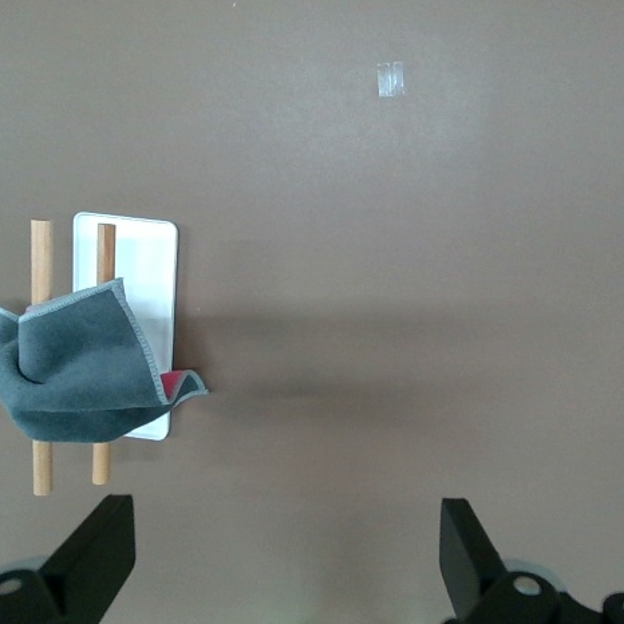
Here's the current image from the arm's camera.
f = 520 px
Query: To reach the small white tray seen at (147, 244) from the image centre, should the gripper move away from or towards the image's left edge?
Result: Towards
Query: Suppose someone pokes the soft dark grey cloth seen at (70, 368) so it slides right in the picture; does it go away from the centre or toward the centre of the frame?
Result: Toward the centre
